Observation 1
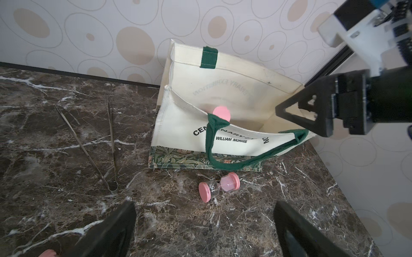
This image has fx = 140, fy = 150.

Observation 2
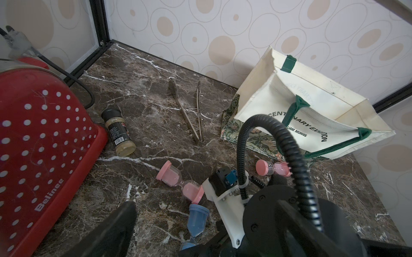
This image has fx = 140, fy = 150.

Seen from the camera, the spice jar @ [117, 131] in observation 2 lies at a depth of 31.4 cm.
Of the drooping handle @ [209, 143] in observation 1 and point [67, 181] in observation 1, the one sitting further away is point [67, 181] in observation 1.
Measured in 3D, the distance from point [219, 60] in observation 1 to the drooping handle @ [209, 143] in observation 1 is 18.5 cm.
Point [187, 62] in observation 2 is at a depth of 60.7 cm.
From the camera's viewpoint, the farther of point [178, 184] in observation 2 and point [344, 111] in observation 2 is point [344, 111] in observation 2.
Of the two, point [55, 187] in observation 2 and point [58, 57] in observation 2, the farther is point [58, 57] in observation 2.
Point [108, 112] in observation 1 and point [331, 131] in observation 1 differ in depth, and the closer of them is point [331, 131] in observation 1.
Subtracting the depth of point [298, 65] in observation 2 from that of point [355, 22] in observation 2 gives 6.1 cm.
